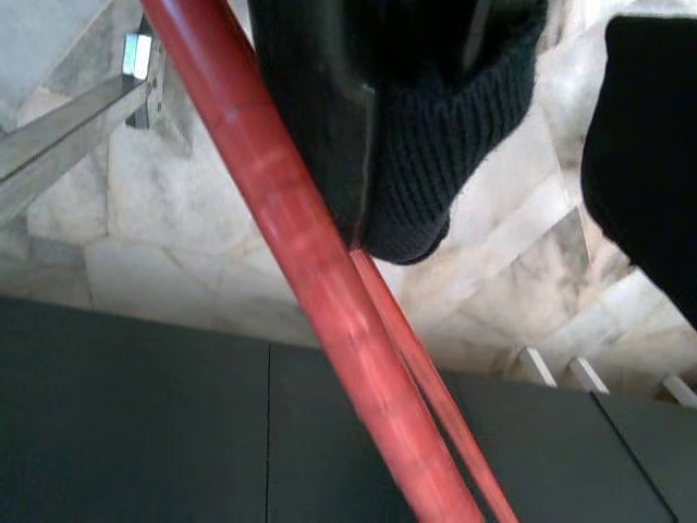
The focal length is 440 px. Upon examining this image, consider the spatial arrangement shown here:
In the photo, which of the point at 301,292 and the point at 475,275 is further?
the point at 475,275

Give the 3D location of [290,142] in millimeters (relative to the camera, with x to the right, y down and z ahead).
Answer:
(-8, -16, 62)

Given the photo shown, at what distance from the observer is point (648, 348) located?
3.683ft

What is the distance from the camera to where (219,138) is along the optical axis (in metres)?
0.064

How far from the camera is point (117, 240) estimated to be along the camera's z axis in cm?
88.7

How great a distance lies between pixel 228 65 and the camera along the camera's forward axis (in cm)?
6.3

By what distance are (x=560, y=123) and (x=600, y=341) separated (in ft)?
1.857

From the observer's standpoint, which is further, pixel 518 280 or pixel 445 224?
pixel 518 280

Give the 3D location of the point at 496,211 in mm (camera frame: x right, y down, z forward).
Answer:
(297, -86, 877)

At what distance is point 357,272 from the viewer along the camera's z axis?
6.5 centimetres

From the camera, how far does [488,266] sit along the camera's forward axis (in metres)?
0.925

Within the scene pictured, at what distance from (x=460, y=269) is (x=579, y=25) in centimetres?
48.3

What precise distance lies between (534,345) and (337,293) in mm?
1104

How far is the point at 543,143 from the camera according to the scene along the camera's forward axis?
82.8 cm

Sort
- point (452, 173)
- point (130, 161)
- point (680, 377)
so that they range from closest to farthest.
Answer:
1. point (452, 173)
2. point (130, 161)
3. point (680, 377)

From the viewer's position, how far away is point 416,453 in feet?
0.222

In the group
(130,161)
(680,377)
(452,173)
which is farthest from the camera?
(680,377)

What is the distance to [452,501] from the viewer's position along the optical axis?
7.2 cm

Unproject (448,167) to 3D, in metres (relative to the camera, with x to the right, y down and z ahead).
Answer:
(0.014, -0.012, 0.060)

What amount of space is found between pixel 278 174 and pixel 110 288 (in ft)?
2.873

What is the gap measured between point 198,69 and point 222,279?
0.797 m

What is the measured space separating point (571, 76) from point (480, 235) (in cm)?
32.9
